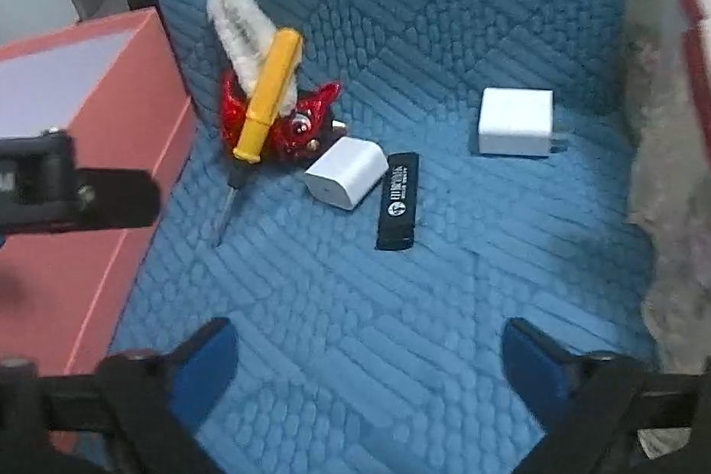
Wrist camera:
**Question:** so where's the white charger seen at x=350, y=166 relative to the camera? x, y, z please, in centimetres, axes x forward, y left, z up.
**Answer:** (38.5, 1.4, 2.3)

